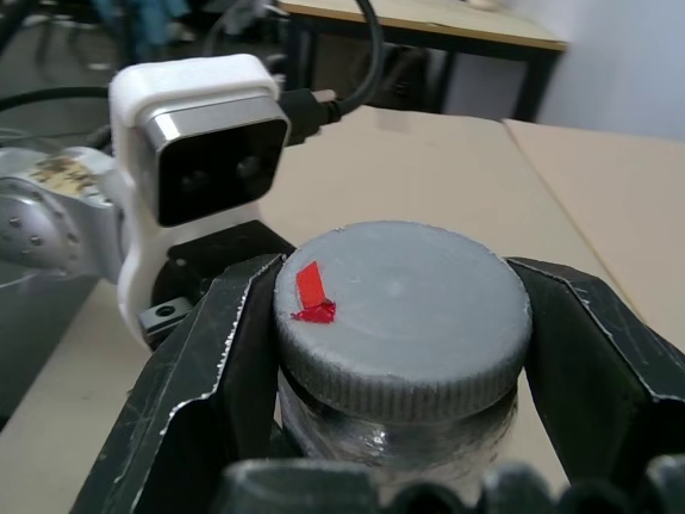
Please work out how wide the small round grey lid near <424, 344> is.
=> About 4.4 cm
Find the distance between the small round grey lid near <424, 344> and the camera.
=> About 7.6 cm
